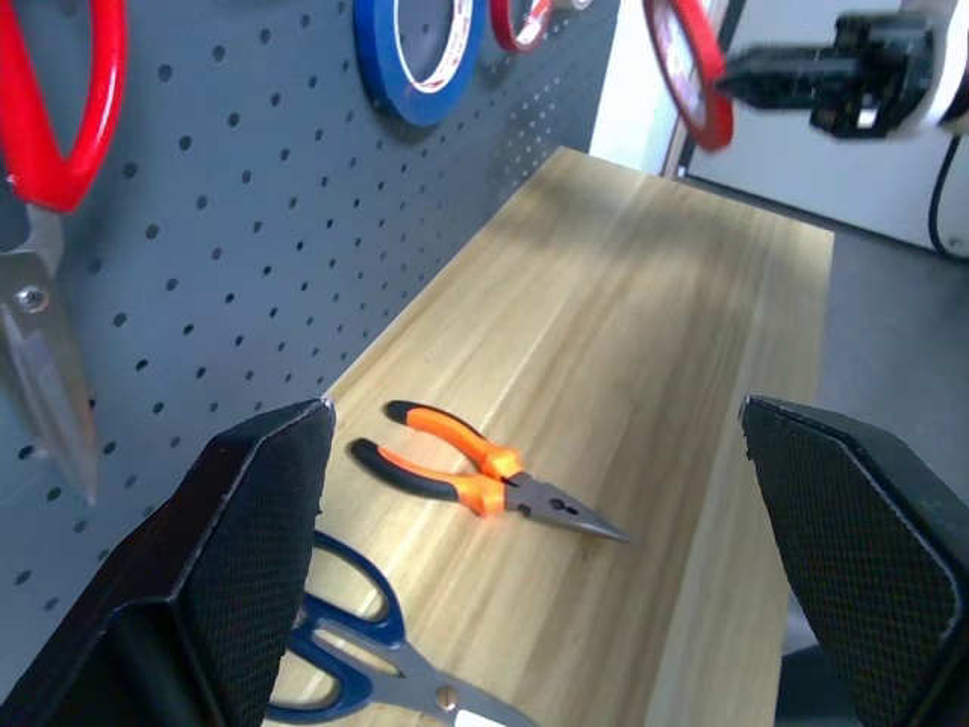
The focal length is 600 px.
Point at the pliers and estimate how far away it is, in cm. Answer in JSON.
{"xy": [503, 485], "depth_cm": 32.3}
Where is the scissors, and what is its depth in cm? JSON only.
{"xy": [426, 689], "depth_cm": 25.5}
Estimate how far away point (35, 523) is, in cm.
22.2
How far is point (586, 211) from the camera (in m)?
0.539
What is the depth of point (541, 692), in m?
0.260
